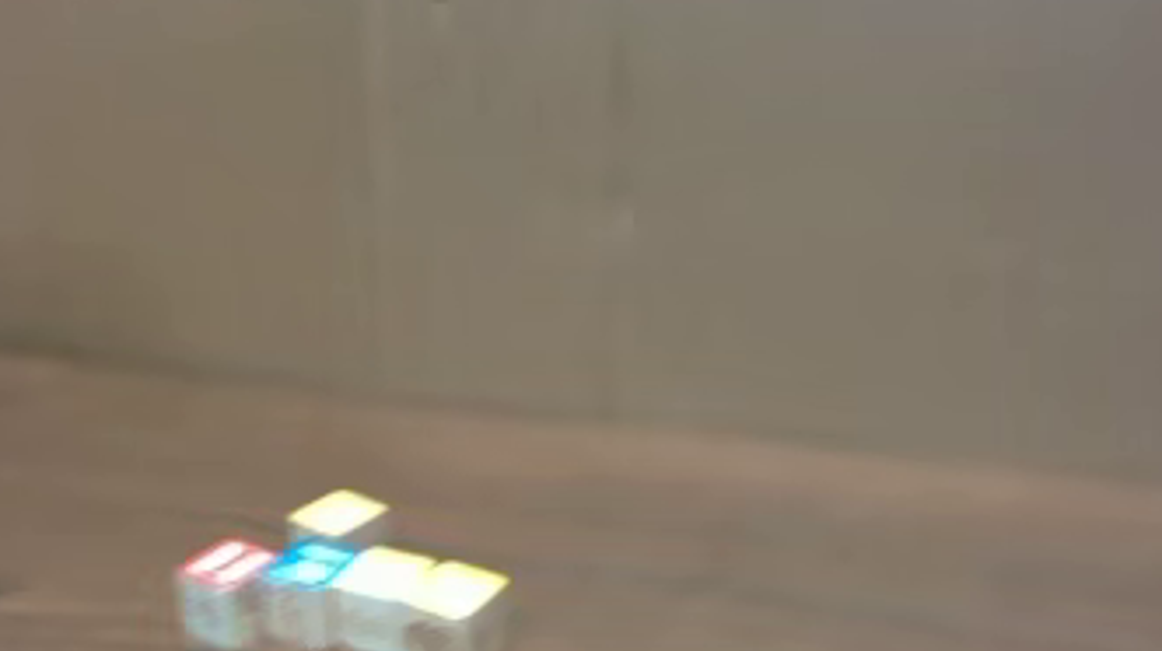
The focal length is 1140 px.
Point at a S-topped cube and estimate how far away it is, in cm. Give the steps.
Pixel: (348, 519)
Edge pixels: (296, 513), (387, 523)
Size in pixels = √((387 - 296)² + (523 - 513)²) = 92 px
Actual size ≈ 4.0 cm
Distance from the camera = focal length × actual size / size in pixels = 1140 × 4.0 / 92 = 49.6 cm
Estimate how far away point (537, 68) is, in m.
0.59
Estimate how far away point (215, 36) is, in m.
0.65
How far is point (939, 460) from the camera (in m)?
0.60
